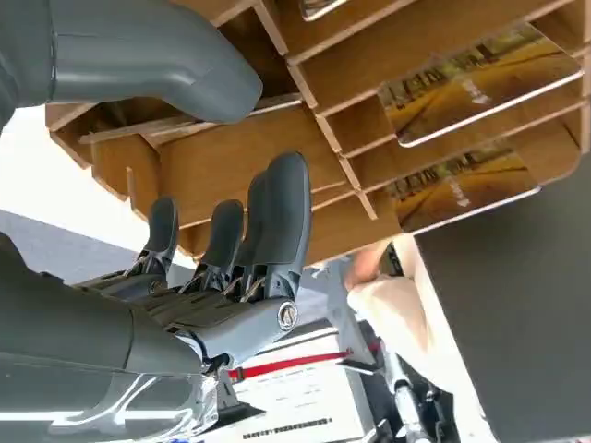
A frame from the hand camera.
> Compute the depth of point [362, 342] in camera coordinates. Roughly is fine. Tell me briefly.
Its depth is about 3.5 meters.
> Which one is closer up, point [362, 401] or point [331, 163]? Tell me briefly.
Point [331, 163], I think.
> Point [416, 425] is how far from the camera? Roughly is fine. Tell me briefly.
Roughly 1.8 meters.
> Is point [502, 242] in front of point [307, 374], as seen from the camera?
yep
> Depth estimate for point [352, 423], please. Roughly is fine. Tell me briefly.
It's roughly 6.5 meters from the lens.
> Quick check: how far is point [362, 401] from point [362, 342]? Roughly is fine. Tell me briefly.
About 3.8 meters, straight-line.
